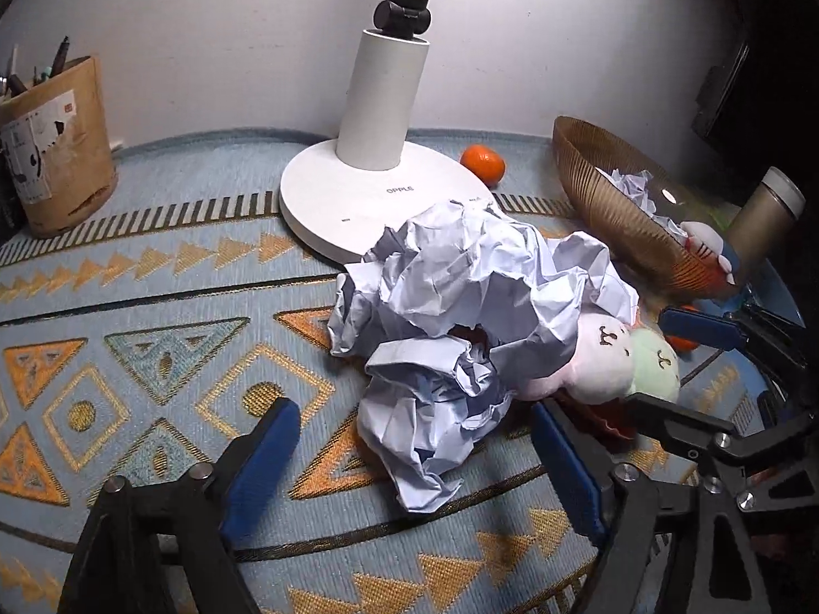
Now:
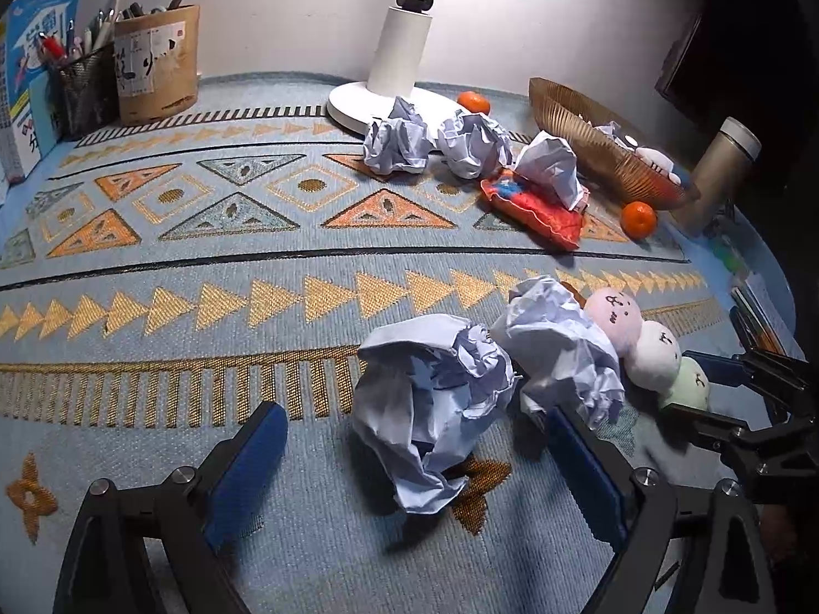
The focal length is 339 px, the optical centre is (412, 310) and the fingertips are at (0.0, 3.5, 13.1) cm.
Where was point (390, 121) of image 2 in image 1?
[370, 279]
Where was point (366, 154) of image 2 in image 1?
[335, 328]
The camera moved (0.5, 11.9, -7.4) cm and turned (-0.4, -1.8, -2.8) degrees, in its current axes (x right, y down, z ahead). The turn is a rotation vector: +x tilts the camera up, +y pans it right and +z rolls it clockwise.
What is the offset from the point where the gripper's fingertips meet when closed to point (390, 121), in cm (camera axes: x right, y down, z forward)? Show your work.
Same point in image 1: (370, 279)
Lens distortion: too large to triangulate
Depth by eye ≈ 20.6 cm
Right of the camera ≈ -1.5 cm
Down from the camera ≈ -12.9 cm
From the fingertips = (right, down, depth) - fingertips = (-1.5, -12.9, 20.6) - (0.0, 3.5, 13.1) = (-1.5, -16.4, 7.5) cm
Between the fingers? no
